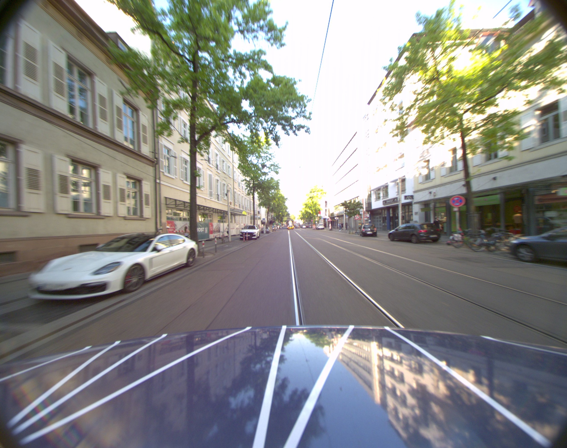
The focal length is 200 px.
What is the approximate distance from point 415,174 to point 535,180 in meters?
10.6

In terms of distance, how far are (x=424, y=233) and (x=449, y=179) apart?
703 cm

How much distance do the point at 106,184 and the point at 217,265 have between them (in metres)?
7.31

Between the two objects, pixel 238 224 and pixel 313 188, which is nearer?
pixel 238 224

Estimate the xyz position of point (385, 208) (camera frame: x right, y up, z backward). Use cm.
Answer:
(1569, 274, -3085)

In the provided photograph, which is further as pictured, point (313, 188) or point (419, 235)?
point (313, 188)

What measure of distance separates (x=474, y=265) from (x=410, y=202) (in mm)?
17039

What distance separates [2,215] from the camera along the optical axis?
659cm

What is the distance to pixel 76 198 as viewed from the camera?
1075 cm

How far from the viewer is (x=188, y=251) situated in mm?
7857

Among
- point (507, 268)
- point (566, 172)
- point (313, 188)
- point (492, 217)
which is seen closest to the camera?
point (507, 268)

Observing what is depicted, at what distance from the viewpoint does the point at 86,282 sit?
4331 millimetres

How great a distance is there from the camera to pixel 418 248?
12.5m

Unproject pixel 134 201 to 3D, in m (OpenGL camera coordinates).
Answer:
(-9.30, 1.54, -12.33)

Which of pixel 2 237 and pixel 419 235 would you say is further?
pixel 419 235

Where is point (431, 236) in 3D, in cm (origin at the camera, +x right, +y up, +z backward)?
(1007, -68, -1360)

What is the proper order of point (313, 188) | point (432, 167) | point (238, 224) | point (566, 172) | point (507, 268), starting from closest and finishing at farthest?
point (507, 268) < point (566, 172) < point (432, 167) < point (238, 224) < point (313, 188)

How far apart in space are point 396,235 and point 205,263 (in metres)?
14.7

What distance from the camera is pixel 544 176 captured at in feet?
34.6

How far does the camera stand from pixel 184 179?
18.3 m

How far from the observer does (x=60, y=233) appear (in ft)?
26.6

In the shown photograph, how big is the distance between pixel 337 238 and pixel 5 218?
2119cm

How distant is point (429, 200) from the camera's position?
19165 millimetres
